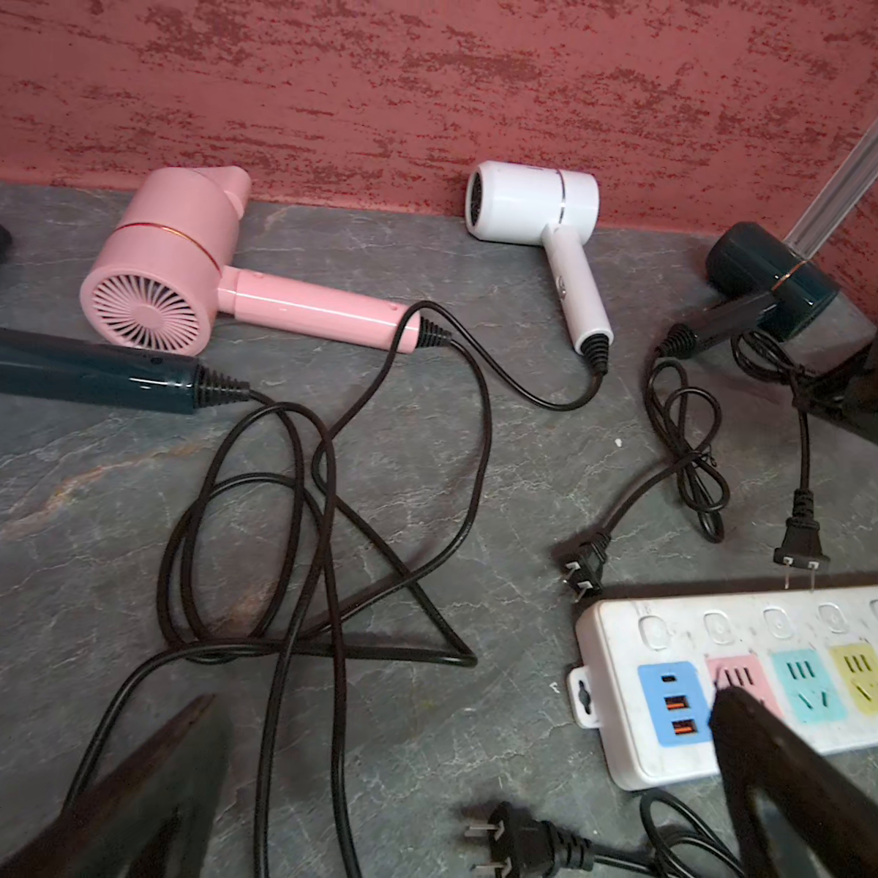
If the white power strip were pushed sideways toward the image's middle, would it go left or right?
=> left
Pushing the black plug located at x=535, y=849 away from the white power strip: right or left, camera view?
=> left
